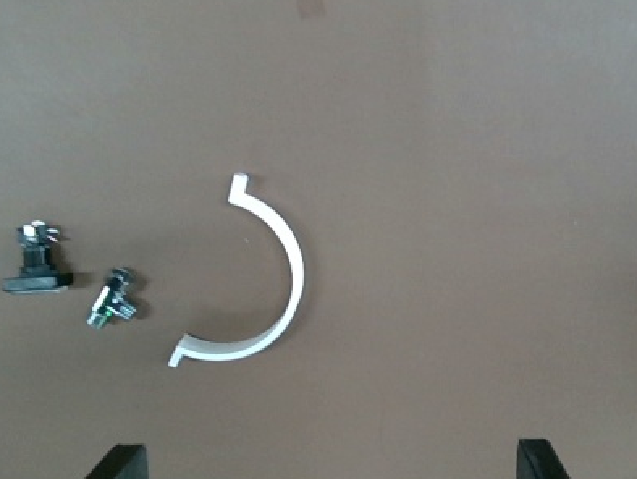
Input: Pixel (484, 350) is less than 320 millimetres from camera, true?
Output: no
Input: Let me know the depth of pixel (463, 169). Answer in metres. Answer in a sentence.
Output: From where the picture was taken, pixel (463, 169) is about 0.566 metres away.
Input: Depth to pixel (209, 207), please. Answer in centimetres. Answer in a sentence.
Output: Seen from the camera, pixel (209, 207) lies at a depth of 59.9 centimetres.
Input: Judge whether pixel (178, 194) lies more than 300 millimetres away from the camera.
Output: yes
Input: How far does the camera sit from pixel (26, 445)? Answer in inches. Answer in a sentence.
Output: In camera coordinates, pixel (26, 445) has a depth of 26.3 inches.
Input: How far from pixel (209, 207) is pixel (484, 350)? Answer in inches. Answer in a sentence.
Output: A straight line from pixel (484, 350) to pixel (209, 207) would be 11.7 inches long.
